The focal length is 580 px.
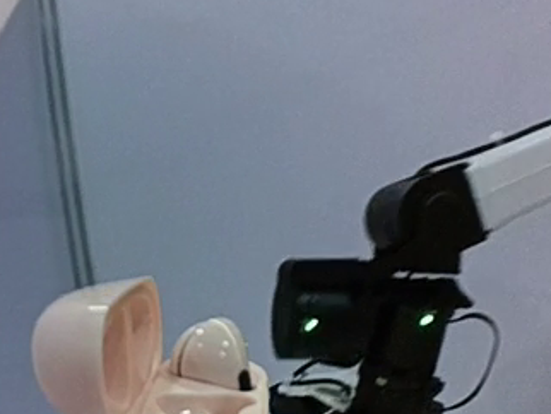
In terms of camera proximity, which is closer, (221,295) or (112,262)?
(221,295)

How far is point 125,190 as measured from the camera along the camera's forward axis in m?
0.889

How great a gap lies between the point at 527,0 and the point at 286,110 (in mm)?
373

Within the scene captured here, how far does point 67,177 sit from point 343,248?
0.454 meters

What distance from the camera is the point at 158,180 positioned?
2.865ft

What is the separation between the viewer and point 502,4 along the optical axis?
0.724 m

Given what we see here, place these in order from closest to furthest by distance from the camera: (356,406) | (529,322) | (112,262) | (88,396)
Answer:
1. (88,396)
2. (356,406)
3. (529,322)
4. (112,262)

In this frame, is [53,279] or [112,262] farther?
[112,262]

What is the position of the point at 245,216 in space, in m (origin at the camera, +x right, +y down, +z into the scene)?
(-0.043, 0.013, 0.835)

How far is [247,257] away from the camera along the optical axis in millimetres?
834

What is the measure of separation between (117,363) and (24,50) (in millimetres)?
903

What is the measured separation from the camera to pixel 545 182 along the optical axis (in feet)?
1.354

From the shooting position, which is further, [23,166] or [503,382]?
[23,166]

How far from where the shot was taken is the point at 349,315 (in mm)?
383

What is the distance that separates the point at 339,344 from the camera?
0.378m

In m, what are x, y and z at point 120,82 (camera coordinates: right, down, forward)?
(-0.242, -0.199, 0.890)

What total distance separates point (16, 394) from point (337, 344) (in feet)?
1.768

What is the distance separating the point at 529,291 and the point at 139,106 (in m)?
0.628

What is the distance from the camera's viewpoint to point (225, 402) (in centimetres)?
8.8

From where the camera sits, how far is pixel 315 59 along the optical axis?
0.801 metres

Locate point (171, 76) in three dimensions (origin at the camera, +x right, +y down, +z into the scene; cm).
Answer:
(-15.4, -20.0, 86.3)

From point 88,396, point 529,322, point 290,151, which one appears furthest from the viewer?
point 290,151

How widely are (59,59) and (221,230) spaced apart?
0.408 meters
